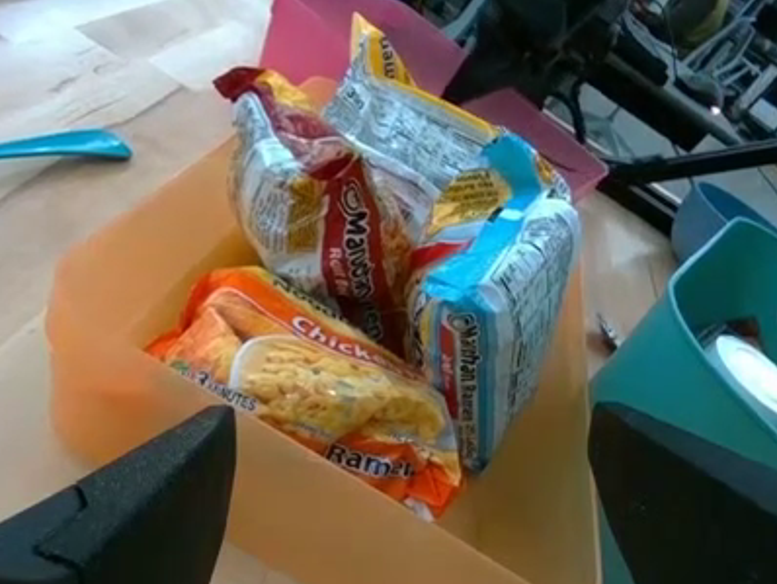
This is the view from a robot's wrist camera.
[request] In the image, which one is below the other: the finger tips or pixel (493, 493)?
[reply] pixel (493, 493)
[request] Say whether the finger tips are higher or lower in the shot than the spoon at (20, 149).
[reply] lower
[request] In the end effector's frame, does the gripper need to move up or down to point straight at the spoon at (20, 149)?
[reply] up
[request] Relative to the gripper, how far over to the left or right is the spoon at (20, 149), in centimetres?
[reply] left 16.5 cm
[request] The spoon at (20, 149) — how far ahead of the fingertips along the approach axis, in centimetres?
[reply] roughly 20.1 cm
